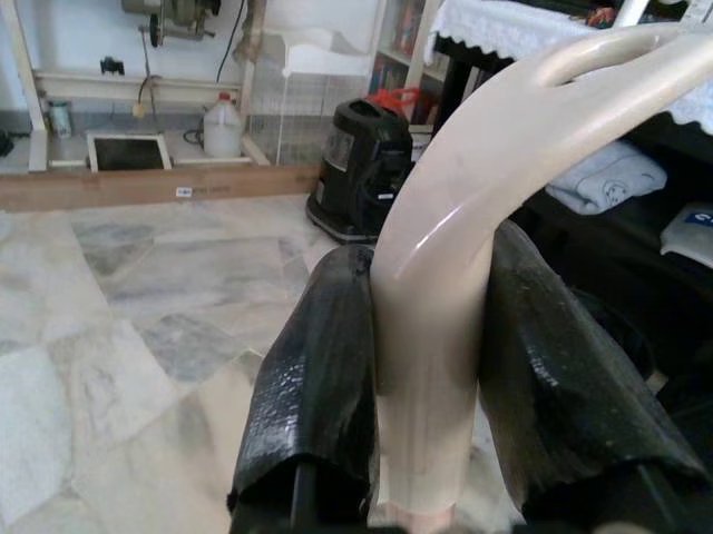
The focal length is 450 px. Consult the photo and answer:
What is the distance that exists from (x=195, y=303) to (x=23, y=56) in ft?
3.374

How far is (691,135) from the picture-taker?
2.970 feet

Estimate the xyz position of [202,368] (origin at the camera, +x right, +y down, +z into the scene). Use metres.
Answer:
(-0.346, 0.241, 0.984)

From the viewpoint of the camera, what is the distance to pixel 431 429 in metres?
0.089

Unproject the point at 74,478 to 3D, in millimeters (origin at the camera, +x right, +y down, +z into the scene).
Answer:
(-489, 377, 763)

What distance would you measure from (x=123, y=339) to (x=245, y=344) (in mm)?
271

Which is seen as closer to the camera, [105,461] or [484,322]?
[484,322]

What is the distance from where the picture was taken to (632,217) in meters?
0.956

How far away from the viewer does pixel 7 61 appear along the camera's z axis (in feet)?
5.116

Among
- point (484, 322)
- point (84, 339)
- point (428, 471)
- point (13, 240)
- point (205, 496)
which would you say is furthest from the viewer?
point (13, 240)

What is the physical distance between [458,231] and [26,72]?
1867mm

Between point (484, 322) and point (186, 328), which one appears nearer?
point (484, 322)

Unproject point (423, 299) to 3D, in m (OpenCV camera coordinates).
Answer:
(0.010, 0.006, 0.069)

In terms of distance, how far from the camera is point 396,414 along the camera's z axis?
8.8cm

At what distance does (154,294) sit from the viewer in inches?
44.85

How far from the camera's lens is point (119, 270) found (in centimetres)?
118.6

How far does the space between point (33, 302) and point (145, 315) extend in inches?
9.95

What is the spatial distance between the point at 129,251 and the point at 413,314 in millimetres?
1354

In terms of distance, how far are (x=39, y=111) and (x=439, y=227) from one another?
1929 mm

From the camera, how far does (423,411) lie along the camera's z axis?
0.280 feet

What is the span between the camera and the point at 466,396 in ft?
0.279

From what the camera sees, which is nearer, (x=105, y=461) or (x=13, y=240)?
(x=105, y=461)

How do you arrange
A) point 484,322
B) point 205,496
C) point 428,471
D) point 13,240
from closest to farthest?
point 484,322 < point 428,471 < point 205,496 < point 13,240
